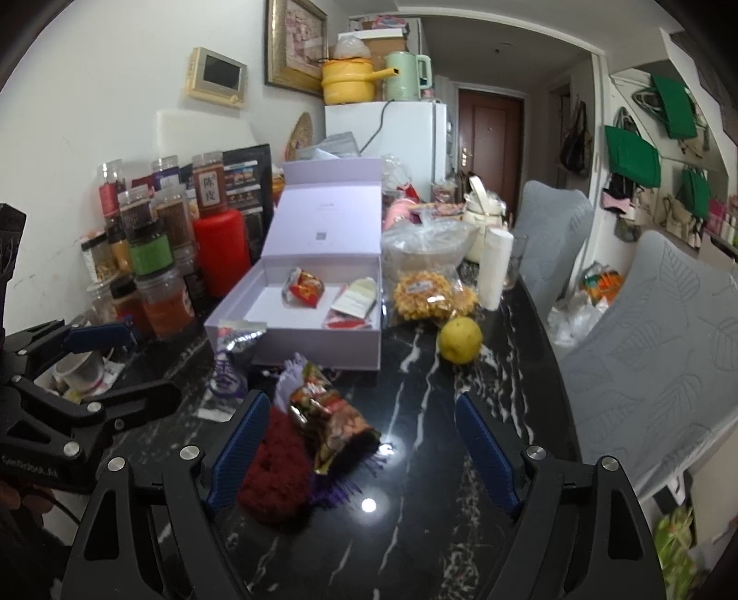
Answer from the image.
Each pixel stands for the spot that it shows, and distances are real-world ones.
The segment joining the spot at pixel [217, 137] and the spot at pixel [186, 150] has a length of 11.7 cm.
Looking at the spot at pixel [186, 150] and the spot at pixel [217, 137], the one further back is the spot at pixel [217, 137].
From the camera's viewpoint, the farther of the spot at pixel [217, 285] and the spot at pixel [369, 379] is the spot at pixel [217, 285].
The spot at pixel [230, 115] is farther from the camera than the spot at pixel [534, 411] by 33.7 cm.
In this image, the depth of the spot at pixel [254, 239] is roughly 55.2 cm.
